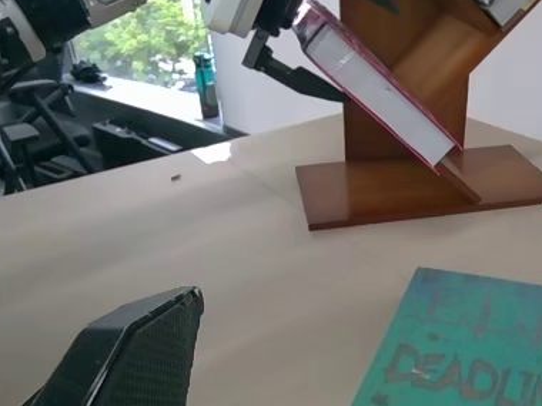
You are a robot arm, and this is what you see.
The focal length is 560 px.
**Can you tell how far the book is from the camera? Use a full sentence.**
The book appears at a camera distance of 41.7 cm.

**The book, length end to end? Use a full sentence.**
The estimated length of the book is 16.1 cm.

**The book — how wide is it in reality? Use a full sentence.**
The breadth of the book is about 3.3 cm.

